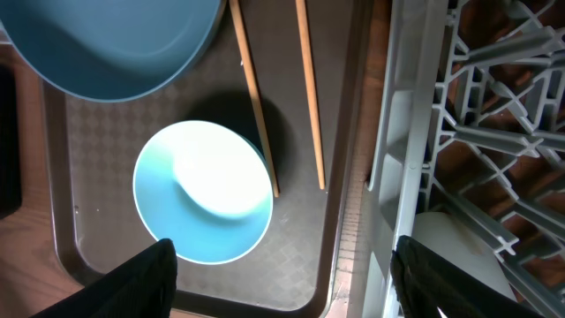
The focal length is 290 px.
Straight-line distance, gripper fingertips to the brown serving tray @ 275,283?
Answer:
20.9 cm
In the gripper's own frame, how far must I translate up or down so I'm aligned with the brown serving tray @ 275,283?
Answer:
down by 16.1 cm
